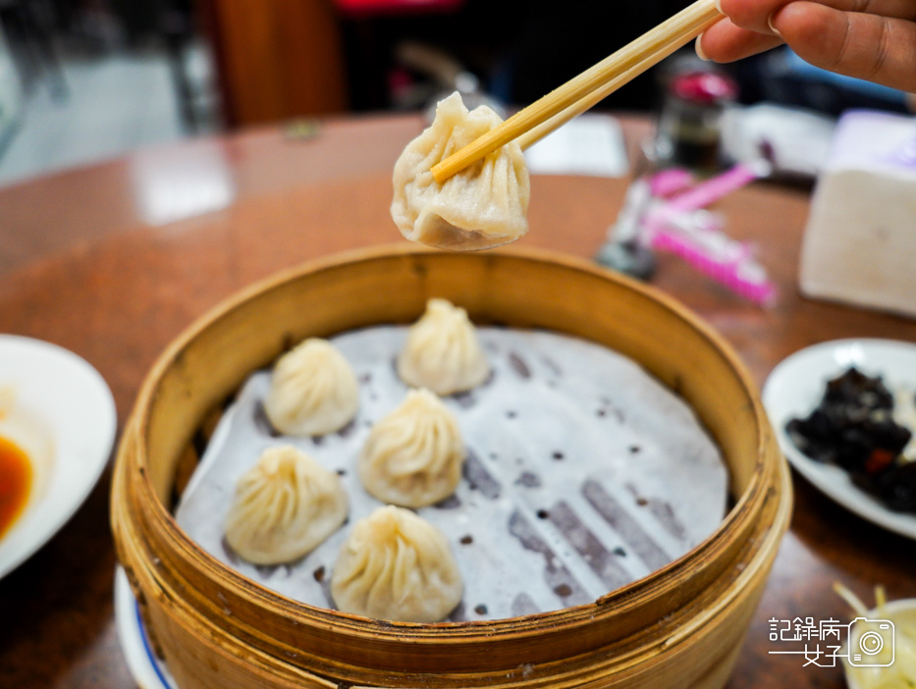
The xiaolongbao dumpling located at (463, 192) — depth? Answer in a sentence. The camera is 33.0 centimeters from the xiaolongbao dumpling located at (463, 192).
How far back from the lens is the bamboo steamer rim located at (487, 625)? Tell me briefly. About 29.3 centimeters from the camera.
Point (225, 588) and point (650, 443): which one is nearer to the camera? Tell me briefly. Point (225, 588), it seems.
